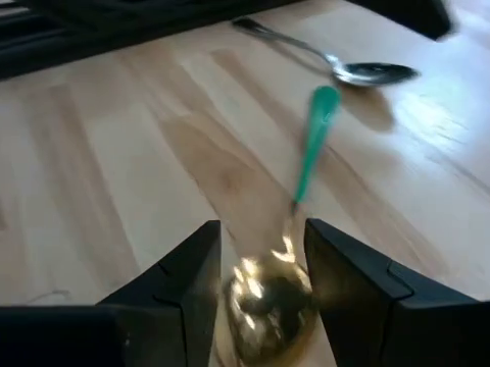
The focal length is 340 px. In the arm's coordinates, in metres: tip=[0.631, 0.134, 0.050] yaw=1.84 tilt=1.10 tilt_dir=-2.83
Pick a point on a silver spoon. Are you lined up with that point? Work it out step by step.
Silver spoon: at (369, 74)
Spot straight below the gripper: (270, 299)
Gap right in the picture ~ 0.079 m
Gap up in the picture ~ 0.154 m
Picture right, in the arm's axes = (cos(yaw), sin(yaw)) = (cos(1.84), sin(1.84)) = (-0.266, 0.964)
Picture up, in the arm's axes = (-sin(yaw), cos(yaw)) = (-0.964, -0.266)
Move = gap right * picture right + gap up * picture up = 0.079 * (-0.266, 0.964) + 0.154 * (-0.964, -0.266) = (-0.169, 0.035) m
New position = tip + move = (0.631, 0.134) + (-0.169, 0.035) = (0.462, 0.169) m
Length of the move = sqrt((-0.169)**2 + 0.035**2) = 0.173 m
Lined up (within 0.02 m)? 0.173 >= 0.02, so no
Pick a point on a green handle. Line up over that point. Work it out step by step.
Green handle: at (314, 133)
Spot straight below the gripper: (270, 299)
Gap right in the picture ~ 0.035 m
Gap up in the picture ~ 0.108 m
Picture right, in the arm's axes = (cos(yaw), sin(yaw)) = (cos(1.84), sin(1.84)) = (-0.266, 0.964)
Picture up, in the arm's axes = (-sin(yaw), cos(yaw)) = (-0.964, -0.266)
Move = gap right * picture right + gap up * picture up = 0.035 * (-0.266, 0.964) + 0.108 * (-0.964, -0.266) = (-0.113, 0.005) m
New position = tip + move = (0.631, 0.134) + (-0.113, 0.005) = (0.518, 0.139) m
Length of the move = sqrt((-0.113)**2 + 0.005**2) = 0.113 m
Lined up before moving (within 0.02 m)? 0.113 >= 0.02, so no
